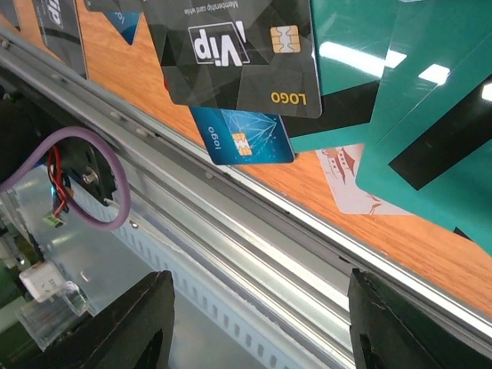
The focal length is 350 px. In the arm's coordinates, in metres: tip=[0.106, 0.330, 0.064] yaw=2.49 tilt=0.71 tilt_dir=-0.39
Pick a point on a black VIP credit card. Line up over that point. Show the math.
Black VIP credit card: at (229, 21)
Spot straight below the gripper: (356, 192)
Offset right in the image ≈ -0.059 m
Offset up in the image ≈ 0.052 m
Image right, in the arm's axes = (cos(yaw), sin(yaw)) = (cos(2.49), sin(2.49)) = (-0.795, 0.606)
Image up, in the arm's axes = (-sin(yaw), cos(yaw)) = (-0.606, -0.795)
Move = offset right × image right + offset up × image up = -0.059 × (-0.795, 0.606) + 0.052 × (-0.606, -0.795) = (0.015, -0.077) m
New position = tip + move = (0.106, 0.330) + (0.015, -0.077) = (0.121, 0.253) m
Distance to move = √(0.015² + (-0.077)²) = 0.078 m
Lined up before moving (within 0.02 m)? 0.078 ≥ 0.02, so no
